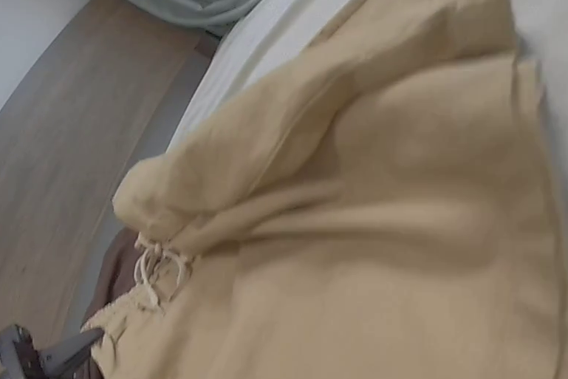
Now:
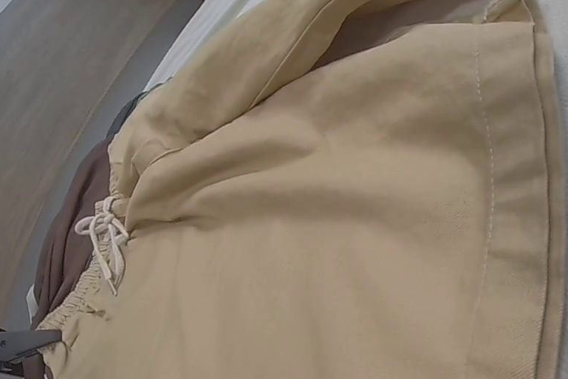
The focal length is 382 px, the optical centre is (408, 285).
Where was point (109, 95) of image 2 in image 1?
[129, 168]
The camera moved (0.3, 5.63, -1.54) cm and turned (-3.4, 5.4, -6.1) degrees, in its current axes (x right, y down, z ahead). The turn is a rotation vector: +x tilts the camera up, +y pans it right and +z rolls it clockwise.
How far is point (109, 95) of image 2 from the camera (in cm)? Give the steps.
In image 1: (129, 168)
Lens distortion: too large to triangulate
Depth by eye ≈ 80.0 cm
